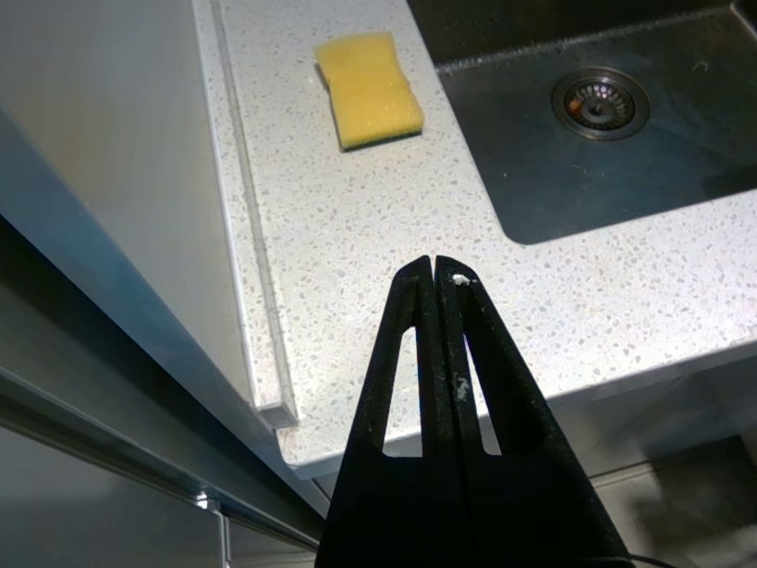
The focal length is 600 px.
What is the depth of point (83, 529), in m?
0.205
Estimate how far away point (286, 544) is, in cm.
47.3
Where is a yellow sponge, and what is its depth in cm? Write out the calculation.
Location: (374, 105)
Edge pixels: (331, 98), (405, 77)
Size in the image = √((405 - 331)² + (98 - 77)²) = 77 px
Actual size ≈ 5.5 cm
Depth = focal length × actual size / size in the image = 600 × 5.5 / 77 = 42.9 cm
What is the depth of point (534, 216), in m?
0.672
